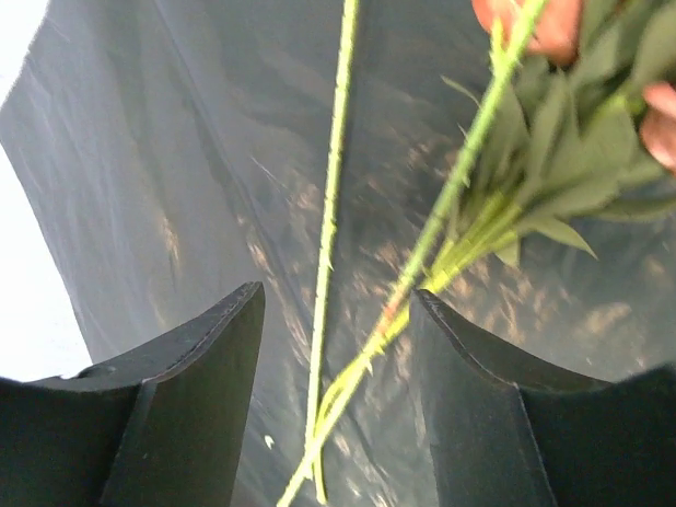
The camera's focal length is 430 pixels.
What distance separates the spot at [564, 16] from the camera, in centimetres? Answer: Roughly 11.8cm.
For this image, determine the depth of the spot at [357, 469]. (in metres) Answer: It's 0.260m away.
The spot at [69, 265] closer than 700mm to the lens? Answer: Yes.
